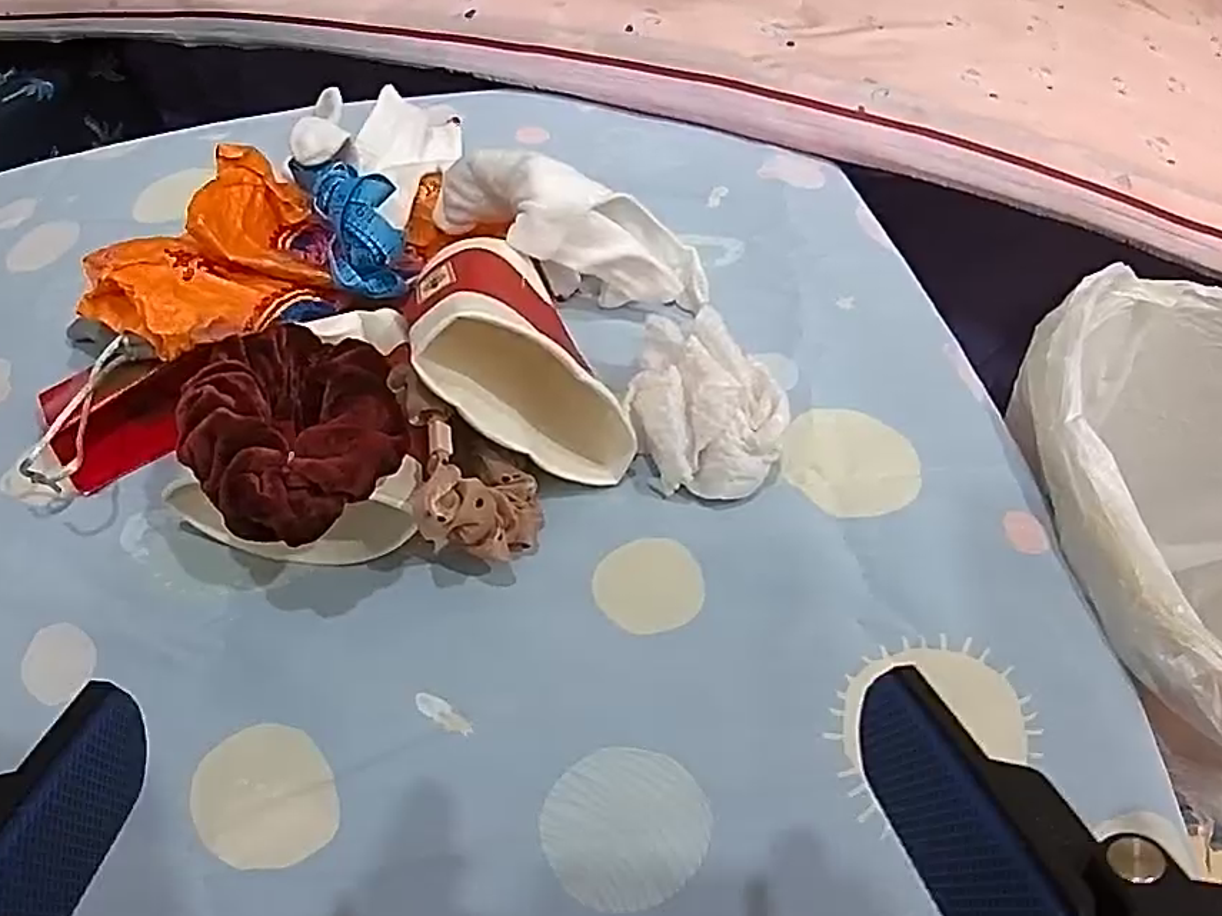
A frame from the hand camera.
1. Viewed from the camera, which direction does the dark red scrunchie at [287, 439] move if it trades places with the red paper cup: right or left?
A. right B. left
A
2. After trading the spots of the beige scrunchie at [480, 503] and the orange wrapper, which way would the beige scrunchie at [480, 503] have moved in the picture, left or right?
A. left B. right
A
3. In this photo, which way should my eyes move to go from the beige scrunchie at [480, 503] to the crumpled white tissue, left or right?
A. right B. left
A
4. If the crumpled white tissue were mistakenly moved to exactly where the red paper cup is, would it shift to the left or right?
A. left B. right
A
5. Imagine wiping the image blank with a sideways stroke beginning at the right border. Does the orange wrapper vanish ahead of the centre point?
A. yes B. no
B
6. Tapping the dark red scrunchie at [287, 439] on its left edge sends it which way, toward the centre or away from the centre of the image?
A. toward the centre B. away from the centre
A
